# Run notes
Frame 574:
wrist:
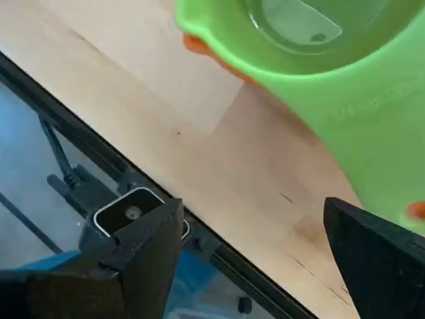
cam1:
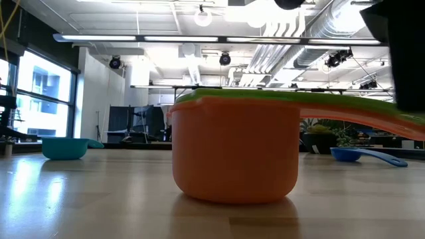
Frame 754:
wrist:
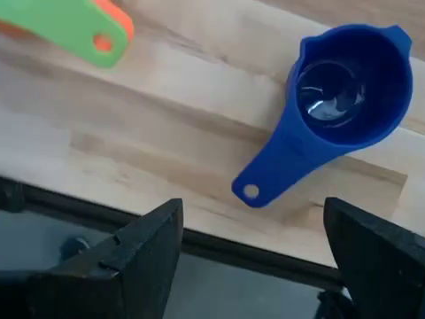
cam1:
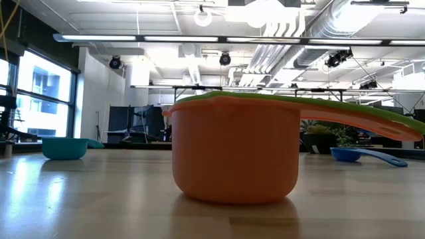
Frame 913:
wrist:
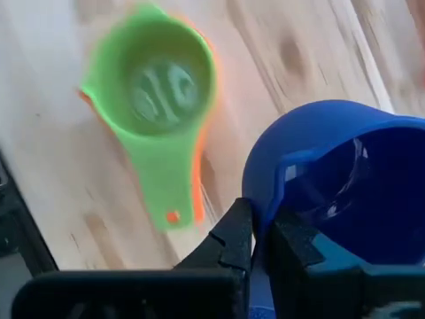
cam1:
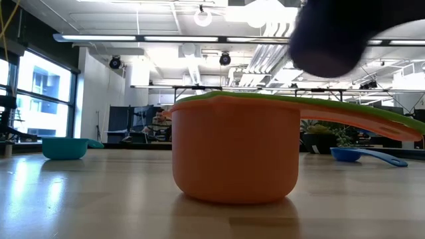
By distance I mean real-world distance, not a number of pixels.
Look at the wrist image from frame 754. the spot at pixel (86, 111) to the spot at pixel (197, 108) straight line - 8.4 cm.
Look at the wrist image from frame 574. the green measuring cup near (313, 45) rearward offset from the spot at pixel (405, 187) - 3.1 cm.
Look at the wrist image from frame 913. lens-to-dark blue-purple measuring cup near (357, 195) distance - 13.5 cm.
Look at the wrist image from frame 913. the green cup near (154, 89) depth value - 22.6 cm.
